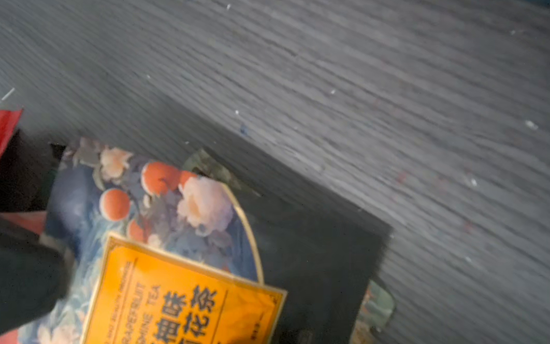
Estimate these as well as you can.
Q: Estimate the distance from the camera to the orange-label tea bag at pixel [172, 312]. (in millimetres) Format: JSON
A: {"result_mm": 88}
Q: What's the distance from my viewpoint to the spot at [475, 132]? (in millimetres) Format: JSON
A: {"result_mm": 93}
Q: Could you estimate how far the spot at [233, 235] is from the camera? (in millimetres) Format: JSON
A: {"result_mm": 87}
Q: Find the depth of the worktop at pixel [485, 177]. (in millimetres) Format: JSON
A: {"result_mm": 92}
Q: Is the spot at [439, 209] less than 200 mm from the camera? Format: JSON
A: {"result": true}
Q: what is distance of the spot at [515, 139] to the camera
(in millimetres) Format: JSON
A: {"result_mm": 91}
